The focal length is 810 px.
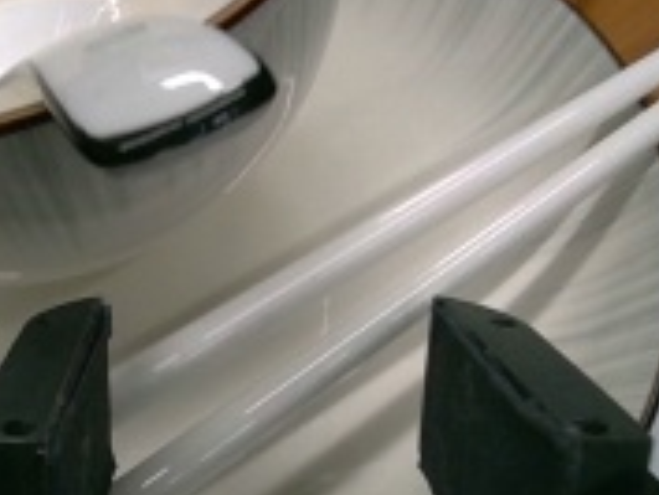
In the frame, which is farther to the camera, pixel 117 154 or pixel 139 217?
pixel 139 217

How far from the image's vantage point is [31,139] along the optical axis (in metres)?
0.087

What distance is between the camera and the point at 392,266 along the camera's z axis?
0.508 feet

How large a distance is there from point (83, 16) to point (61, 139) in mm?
84

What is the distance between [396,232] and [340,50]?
0.048 meters

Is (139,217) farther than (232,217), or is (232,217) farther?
(232,217)

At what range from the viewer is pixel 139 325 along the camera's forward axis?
0.147 m

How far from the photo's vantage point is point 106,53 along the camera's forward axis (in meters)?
0.073

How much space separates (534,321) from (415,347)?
20 millimetres

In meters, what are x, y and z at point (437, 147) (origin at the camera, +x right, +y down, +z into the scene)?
(0.021, -0.020, 0.170)

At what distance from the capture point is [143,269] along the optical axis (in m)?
0.154

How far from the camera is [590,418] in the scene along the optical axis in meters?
0.072

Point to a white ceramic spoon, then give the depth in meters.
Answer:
[150,83], 0.067 meters

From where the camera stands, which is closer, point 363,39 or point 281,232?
point 281,232

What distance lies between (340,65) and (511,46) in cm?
3.5

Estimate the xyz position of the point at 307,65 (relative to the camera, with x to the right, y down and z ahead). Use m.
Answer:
(-0.004, -0.026, 0.120)

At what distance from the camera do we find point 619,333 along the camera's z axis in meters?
0.127

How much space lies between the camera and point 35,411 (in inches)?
2.69
